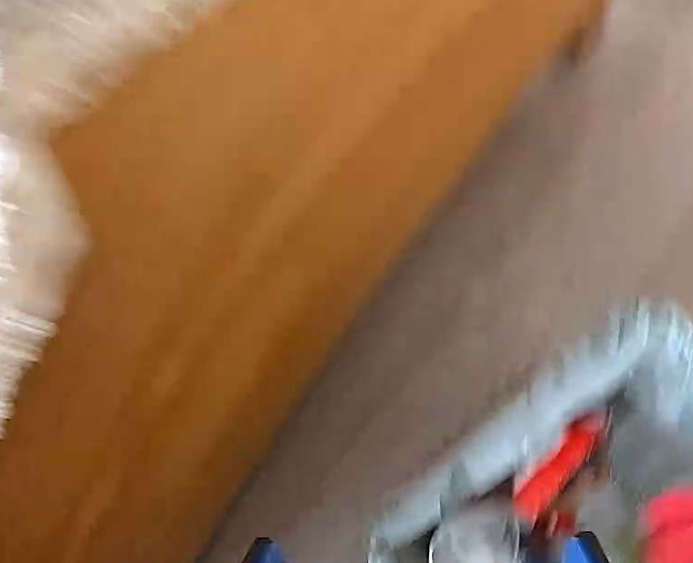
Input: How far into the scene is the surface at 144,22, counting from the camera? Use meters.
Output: 0.133m
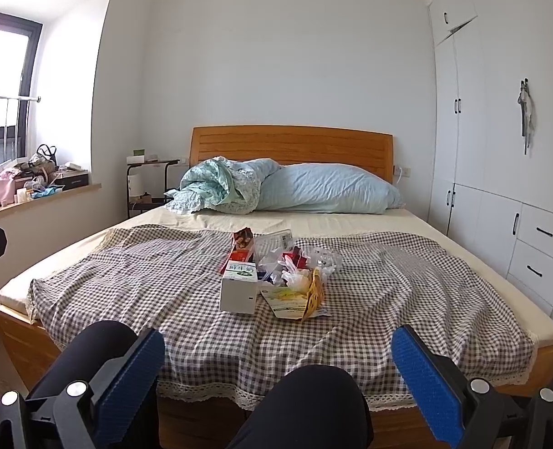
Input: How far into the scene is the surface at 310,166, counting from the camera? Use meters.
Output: 1.824m
